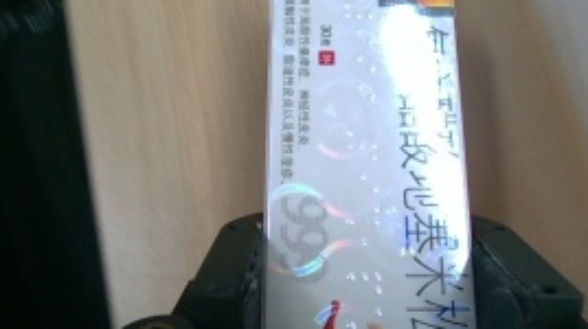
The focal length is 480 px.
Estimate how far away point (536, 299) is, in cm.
6.8
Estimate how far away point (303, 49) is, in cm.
9.7
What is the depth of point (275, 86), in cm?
9.6
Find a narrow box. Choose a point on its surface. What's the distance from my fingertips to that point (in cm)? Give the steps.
Where the fingertips would meet: pixel (359, 251), depth ≈ 11.2 cm
Narrow box: pixel (367, 246), depth ≈ 8.7 cm
Ahead = object depth - fingertip depth = 8.7 - 11.2 = -2.5 cm
Right of the fingertips ≈ 0.0 cm
Down from the fingertips ≈ -0.2 cm
Total distance = √(ahead² + right² + down²) = √((-2.5)² + 0.0² + (-0.2)²) = 2.5 cm
